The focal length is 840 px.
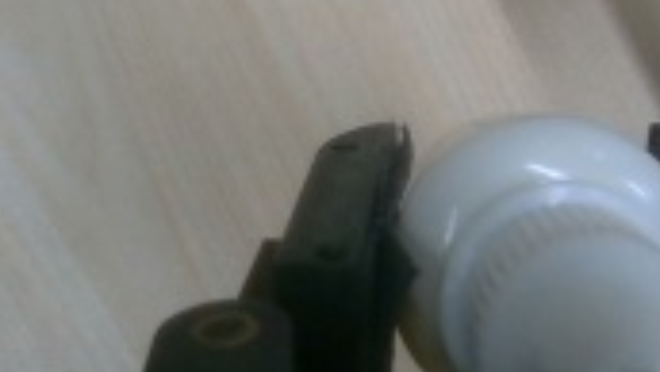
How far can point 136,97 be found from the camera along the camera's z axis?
186mm

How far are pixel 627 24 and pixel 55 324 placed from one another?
14.0cm

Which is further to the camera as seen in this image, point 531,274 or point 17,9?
point 17,9

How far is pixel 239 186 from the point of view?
0.185 meters

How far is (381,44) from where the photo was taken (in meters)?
0.181

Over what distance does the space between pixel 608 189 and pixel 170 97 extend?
124 millimetres

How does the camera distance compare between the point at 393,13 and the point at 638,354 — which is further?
the point at 393,13

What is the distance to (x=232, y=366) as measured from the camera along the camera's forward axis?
0.221 ft

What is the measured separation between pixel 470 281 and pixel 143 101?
0.127 m

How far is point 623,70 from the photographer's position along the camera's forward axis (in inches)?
6.95

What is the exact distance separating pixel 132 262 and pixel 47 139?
0.032m

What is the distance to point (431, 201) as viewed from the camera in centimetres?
8.4

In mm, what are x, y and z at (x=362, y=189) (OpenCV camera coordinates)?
(4, 0, 90)

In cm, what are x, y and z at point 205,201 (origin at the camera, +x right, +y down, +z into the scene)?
(-2.6, 0.3, 18.6)

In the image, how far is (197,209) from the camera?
18.6 cm

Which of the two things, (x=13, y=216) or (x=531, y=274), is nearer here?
(x=531, y=274)

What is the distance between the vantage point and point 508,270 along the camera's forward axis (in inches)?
2.73

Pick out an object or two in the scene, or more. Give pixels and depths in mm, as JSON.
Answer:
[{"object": "small white bulb", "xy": [550, 266], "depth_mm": 67}]
